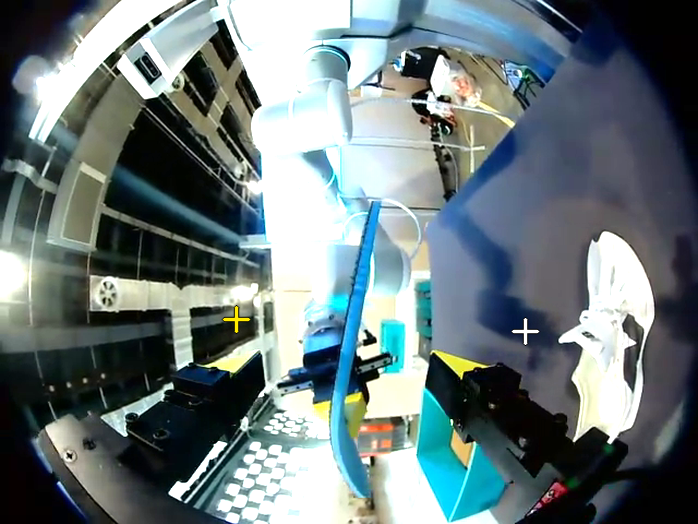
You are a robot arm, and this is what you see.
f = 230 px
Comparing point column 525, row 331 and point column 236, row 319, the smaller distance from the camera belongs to point column 525, row 331.
